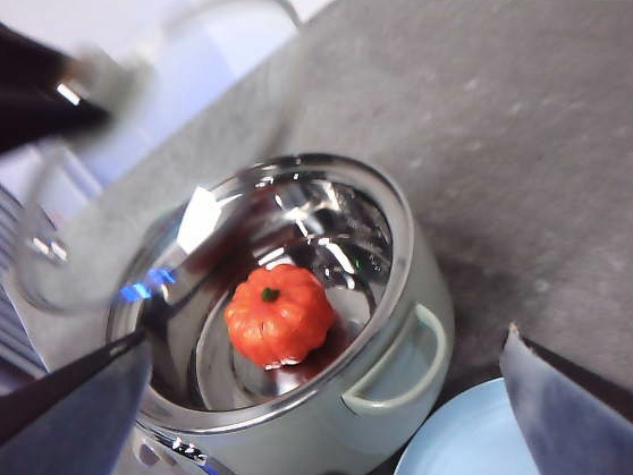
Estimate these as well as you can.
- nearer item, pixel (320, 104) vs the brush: Brush not visible
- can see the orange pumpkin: Yep
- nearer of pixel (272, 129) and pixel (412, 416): Pixel (412, 416)
